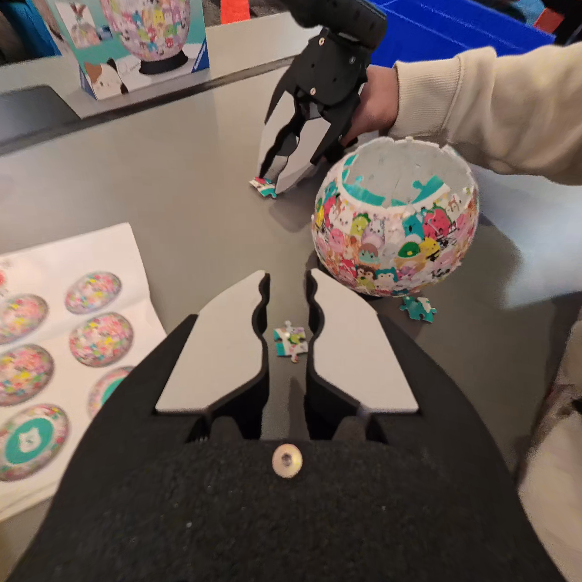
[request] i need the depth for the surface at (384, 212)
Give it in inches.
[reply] Approximately 6.0 in.
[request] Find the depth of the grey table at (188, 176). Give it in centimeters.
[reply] 29.9 cm, roughly.
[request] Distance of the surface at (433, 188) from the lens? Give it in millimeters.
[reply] Roughly 148 mm from the viewpoint.
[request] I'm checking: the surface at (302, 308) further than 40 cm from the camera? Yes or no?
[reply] no
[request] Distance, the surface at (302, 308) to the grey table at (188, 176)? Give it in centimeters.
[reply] That's roughly 21.6 cm.
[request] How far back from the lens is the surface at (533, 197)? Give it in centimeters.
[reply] Somewhere near 37.0 cm.
